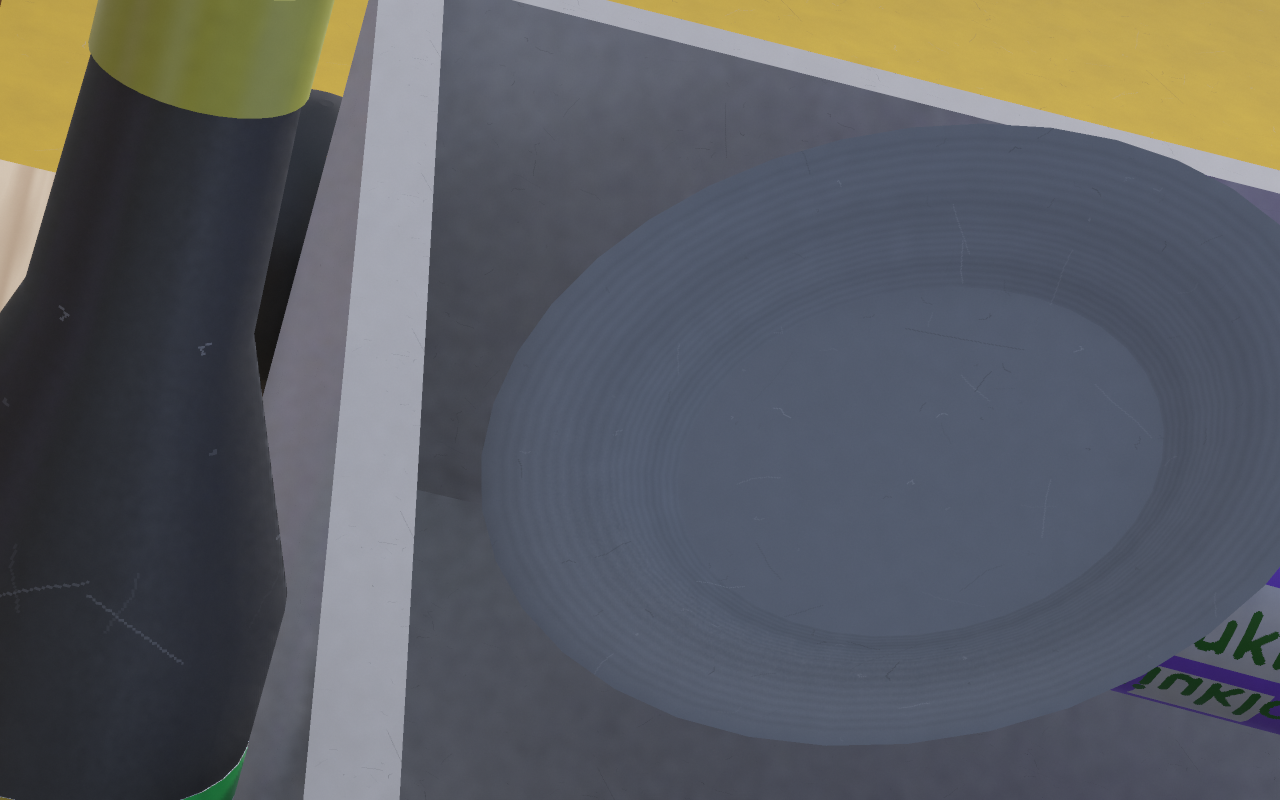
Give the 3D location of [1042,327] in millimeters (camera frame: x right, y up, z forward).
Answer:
(77, 14, 800)

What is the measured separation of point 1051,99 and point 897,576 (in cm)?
308.7

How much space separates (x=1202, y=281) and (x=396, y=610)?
0.22 metres

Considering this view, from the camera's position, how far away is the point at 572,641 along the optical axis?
29.47 inches

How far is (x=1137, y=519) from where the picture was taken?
75.9cm

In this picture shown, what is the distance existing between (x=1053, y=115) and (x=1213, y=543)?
180 millimetres

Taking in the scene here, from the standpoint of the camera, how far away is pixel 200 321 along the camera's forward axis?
556mm

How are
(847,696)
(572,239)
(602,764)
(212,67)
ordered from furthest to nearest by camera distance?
(572,239) > (602,764) > (847,696) > (212,67)

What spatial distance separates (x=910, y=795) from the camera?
863 millimetres

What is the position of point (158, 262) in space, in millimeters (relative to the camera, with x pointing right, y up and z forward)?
(-63, 18, 550)

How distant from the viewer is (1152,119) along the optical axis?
12.601 ft

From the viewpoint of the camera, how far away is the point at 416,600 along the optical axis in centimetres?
87.8

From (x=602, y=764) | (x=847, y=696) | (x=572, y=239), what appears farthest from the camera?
(x=572, y=239)

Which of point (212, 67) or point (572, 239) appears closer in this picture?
point (212, 67)

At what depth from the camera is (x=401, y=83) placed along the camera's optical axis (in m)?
0.81

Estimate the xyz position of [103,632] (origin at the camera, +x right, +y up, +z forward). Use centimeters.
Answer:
(-7.2, -3.1, 56.1)

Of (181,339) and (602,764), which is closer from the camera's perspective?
(181,339)

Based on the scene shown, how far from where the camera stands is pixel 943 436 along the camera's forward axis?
30.86 inches

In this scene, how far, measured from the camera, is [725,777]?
2.786 feet

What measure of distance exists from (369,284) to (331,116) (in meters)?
0.20

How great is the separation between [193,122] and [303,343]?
0.28 metres

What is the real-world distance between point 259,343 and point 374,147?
149mm

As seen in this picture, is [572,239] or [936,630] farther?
[572,239]
